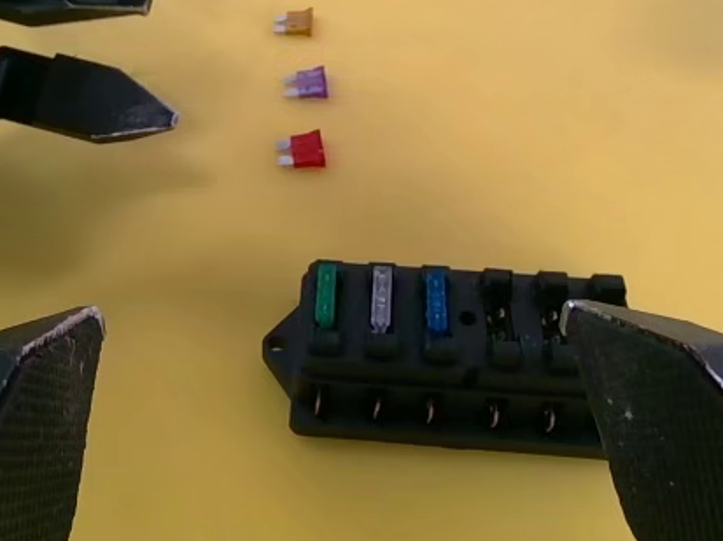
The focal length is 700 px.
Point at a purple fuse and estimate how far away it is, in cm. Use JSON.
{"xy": [308, 81], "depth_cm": 29.0}
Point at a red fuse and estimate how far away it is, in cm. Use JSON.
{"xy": [305, 149], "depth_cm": 26.4}
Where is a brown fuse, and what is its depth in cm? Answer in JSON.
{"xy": [298, 21], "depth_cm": 32.1}
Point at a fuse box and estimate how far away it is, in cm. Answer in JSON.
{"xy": [459, 361], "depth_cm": 18.4}
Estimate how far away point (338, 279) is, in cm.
20.2
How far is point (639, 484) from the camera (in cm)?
8.5
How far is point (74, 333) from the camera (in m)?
0.091
